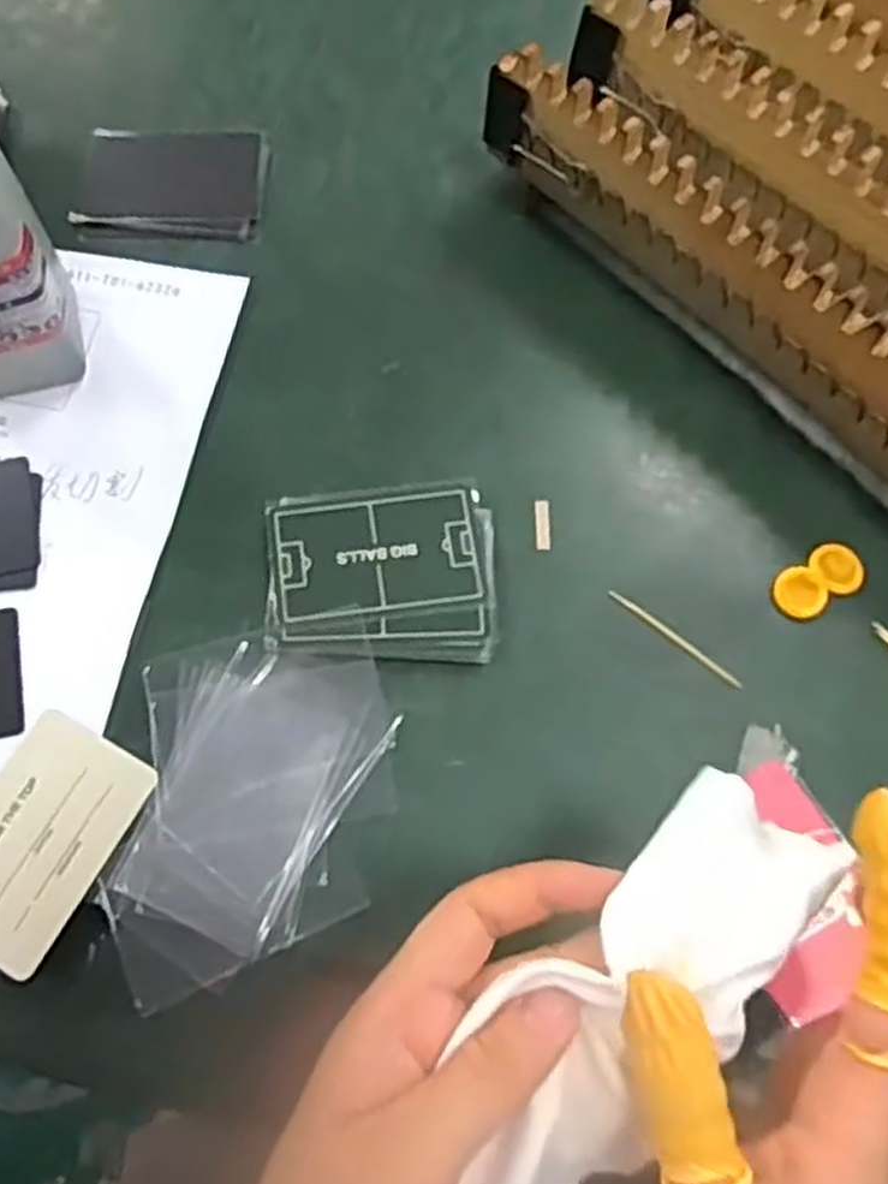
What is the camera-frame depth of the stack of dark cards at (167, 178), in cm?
47.5
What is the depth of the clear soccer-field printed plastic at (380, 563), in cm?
38.6
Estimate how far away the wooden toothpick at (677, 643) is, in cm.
38.1
